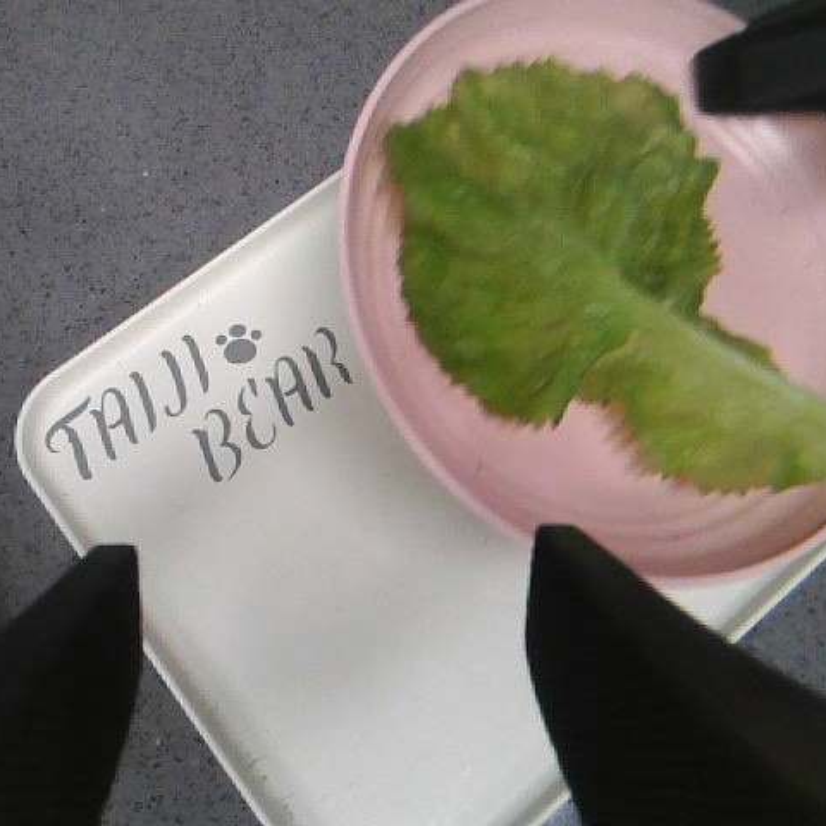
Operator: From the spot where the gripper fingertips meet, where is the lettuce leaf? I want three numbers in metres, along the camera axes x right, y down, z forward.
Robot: 0.072, -0.067, 0.143
